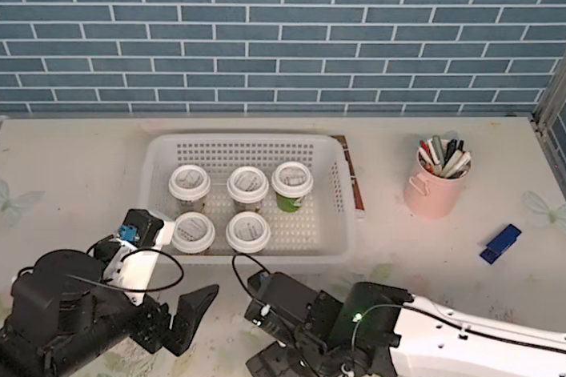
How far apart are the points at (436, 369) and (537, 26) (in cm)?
82.9
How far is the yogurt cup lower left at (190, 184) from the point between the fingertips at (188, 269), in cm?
34.4
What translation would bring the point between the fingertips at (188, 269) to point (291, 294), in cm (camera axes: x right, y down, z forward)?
11.3, 1.2, -8.6
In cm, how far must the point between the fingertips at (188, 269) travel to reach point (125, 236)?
14.8
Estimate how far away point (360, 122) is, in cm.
124.9
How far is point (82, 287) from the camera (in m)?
0.499
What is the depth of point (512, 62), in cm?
117.4
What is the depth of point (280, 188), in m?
1.014
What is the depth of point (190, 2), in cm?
106.3
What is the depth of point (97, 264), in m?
0.526
